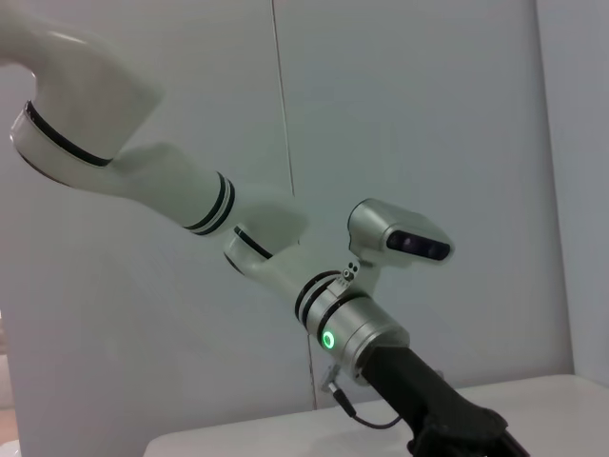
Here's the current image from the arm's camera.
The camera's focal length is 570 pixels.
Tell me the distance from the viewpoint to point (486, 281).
79.7 cm
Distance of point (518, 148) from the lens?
79.5 cm
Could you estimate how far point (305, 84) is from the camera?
73.9 cm
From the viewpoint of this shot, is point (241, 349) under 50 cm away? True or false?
false
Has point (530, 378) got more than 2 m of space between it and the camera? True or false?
false
